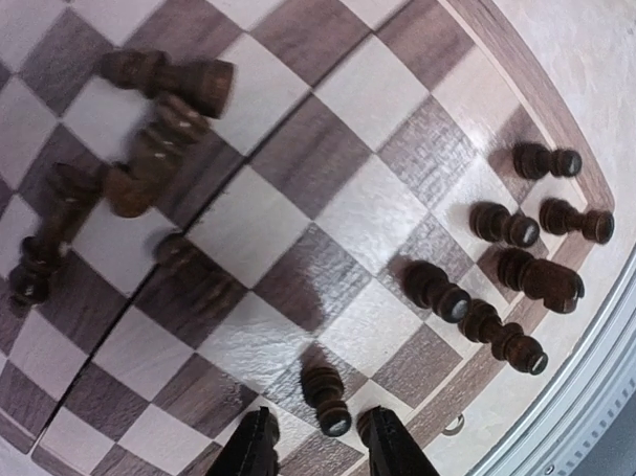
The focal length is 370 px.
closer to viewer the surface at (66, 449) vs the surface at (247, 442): The surface at (247, 442).
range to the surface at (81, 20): 9.3 centimetres.
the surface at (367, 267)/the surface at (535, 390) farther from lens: The surface at (535, 390).
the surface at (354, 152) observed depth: 11.9 centimetres.
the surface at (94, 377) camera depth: 11.6 centimetres.
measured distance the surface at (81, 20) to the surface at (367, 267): 13.4 centimetres.
